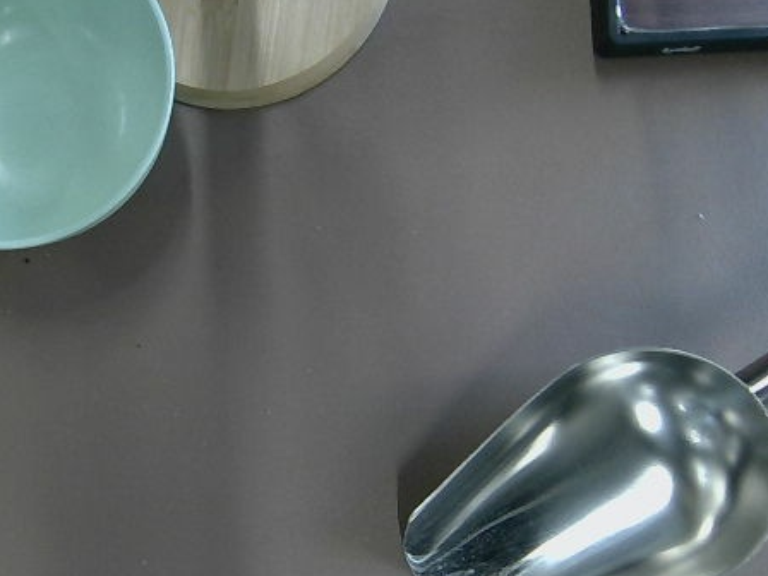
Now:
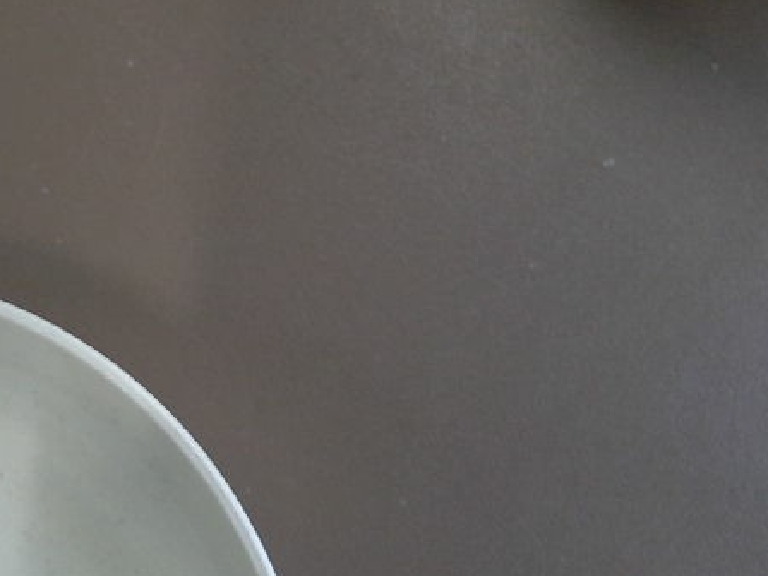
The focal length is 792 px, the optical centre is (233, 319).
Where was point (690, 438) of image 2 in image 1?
[42, 495]
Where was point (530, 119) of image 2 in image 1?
out of view
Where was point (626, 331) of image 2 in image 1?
[1, 453]
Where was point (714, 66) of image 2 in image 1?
[7, 310]
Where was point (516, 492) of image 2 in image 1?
out of view
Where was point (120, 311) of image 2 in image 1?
out of view
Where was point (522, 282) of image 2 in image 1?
out of view
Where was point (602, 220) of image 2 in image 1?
out of view
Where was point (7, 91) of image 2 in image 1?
out of view
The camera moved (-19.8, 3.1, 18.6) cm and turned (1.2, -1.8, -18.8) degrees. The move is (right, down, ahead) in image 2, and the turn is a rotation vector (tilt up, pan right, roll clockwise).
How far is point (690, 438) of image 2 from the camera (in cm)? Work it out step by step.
Same point in image 1: (42, 495)
Lens distortion: small
Without the rotation = (42, 495) rotated by (-1.2, 1.8, 18.8) degrees = (18, 444)
Shift in x = 18 - 690 = -672 px
Pixels from centre = 18 - 233 = -215 px
Depth = (focal length * move right - pixels from centre * move ahead) / shift = (792 * (-19.8) - (-215) * 18.6) / (-672) = (-15681.6 - (-3999)) / (-672) = -11682.6 / (-672) = 17.4 cm
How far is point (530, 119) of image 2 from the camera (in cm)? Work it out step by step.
Same point in image 1: out of view, so can't triangulate
Depth ~ 18.4 cm
